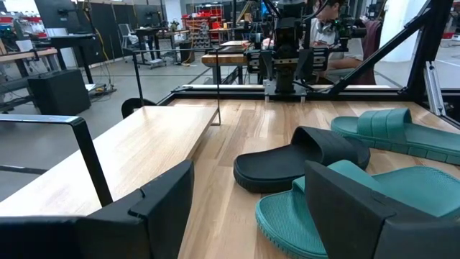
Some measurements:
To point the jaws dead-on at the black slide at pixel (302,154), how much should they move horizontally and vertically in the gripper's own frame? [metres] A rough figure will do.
Right 0.11 metres and down 0.12 metres
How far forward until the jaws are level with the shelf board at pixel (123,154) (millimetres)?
263 millimetres
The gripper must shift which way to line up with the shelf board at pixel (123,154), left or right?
Left
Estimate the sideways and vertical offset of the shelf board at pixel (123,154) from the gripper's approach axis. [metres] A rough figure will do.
Left 0.20 metres and down 0.12 metres
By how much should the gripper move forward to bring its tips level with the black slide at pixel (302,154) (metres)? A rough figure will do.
0.26 metres
